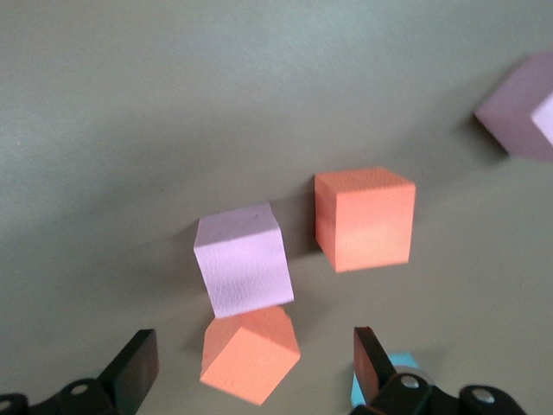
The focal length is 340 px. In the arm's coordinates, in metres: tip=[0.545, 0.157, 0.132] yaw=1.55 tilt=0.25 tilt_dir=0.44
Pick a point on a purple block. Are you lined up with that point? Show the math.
Purple block: at (238, 246)
Spot straight below the gripper: (249, 258)
Offset right in the picture ~ -0.007 m
Offset up in the picture ~ 0.010 m
Picture right, in the arm's axes = (cos(yaw), sin(yaw)) = (cos(1.55), sin(1.55)) = (0.021, 1.000)
Picture up, in the arm's axes = (-sin(yaw), cos(yaw)) = (-1.000, 0.021)
Move = offset right * picture right + offset up * picture up = -0.007 * (0.021, 1.000) + 0.010 * (-1.000, 0.021) = (-0.010, -0.007) m
Target = tip + move = (0.545, 0.157) + (-0.010, -0.007) = (0.535, 0.150) m
Distance to move = sqrt((-0.010)**2 + (-0.007)**2) = 0.012 m
Lined up (within 0.02 m)? 0.012 < 0.02, so yes
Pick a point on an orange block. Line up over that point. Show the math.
Orange block: at (365, 205)
Spot straight below the gripper: (249, 258)
Offset right in the picture ~ 0.084 m
Offset up in the picture ~ 0.034 m
Picture right, in the arm's axes = (cos(yaw), sin(yaw)) = (cos(1.55), sin(1.55)) = (0.021, 1.000)
Picture up, in the arm's axes = (-sin(yaw), cos(yaw)) = (-1.000, 0.021)
Move = offset right * picture right + offset up * picture up = 0.084 * (0.021, 1.000) + 0.034 * (-1.000, 0.021) = (-0.032, 0.085) m
Target = tip + move = (0.545, 0.157) + (-0.032, 0.085) = (0.513, 0.242) m
Distance to move = sqrt((-0.032)**2 + 0.085**2) = 0.091 m
Already lined up (within 0.02 m)? 0.091 >= 0.02, so no
